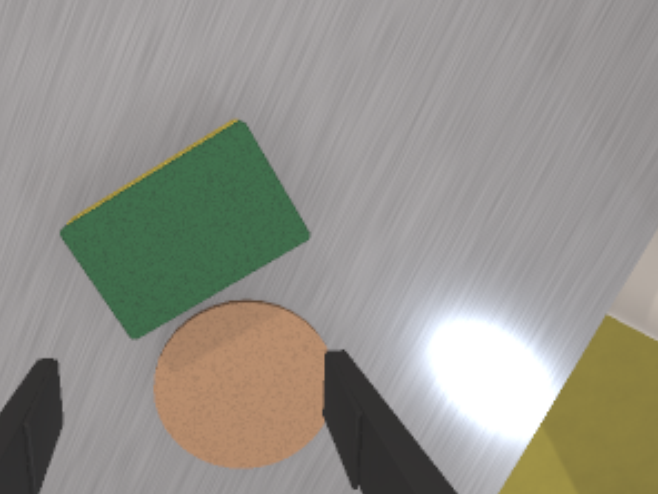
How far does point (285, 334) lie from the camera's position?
0.284 m

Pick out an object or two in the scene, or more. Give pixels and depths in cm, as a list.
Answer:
- coaster [241,383]: 28.5 cm
- sponge [185,230]: 22.8 cm

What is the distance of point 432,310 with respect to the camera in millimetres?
308

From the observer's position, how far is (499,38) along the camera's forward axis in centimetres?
27.2

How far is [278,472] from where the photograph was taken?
31.4 cm

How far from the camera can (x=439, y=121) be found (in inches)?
10.87

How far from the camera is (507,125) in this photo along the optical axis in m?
0.287

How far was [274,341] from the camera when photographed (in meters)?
0.283

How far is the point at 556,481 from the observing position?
1548 mm
